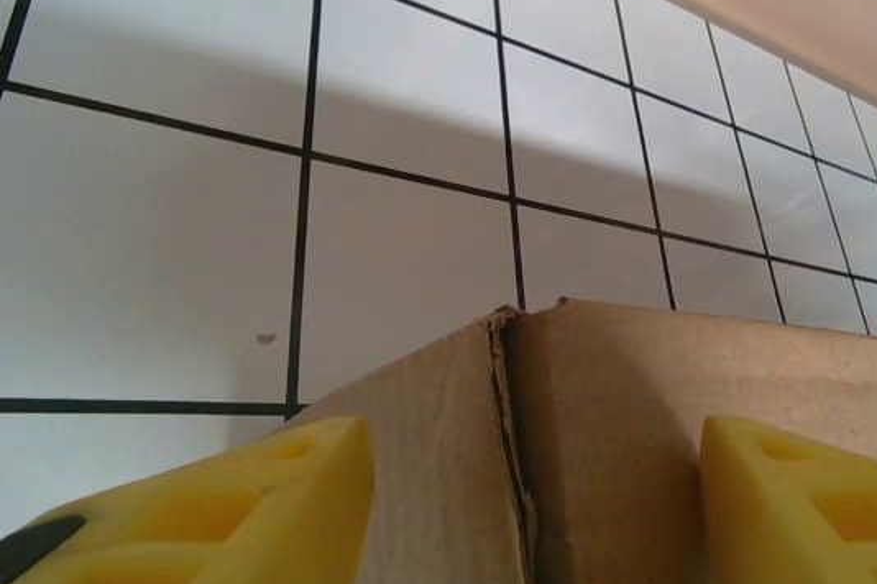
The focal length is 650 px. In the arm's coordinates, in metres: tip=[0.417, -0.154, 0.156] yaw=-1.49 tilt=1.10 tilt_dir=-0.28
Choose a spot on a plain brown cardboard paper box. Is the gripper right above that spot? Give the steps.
Plain brown cardboard paper box: pixel (603, 391)
Spot straight below the gripper: (532, 449)
Gap right in the picture ~ 0.006 m
Gap up in the picture ~ 0.007 m
Picture right, in the arm's axes = (cos(yaw), sin(yaw)) = (cos(-1.49), sin(-1.49)) = (0.081, -0.997)
Picture up, in the arm's axes = (-sin(yaw), cos(yaw)) = (0.997, 0.081)
Move = gap right * picture right + gap up * picture up = 0.006 * (0.081, -0.997) + 0.007 * (0.997, 0.081) = (0.007, -0.005) m
Target = tip + move = (0.417, -0.154) + (0.007, -0.005) = (0.424, -0.159) m
Distance to move = sqrt(0.007**2 + (-0.005)**2) = 0.009 m
Lined up (within 0.02 m)? 0.009 < 0.02, so yes
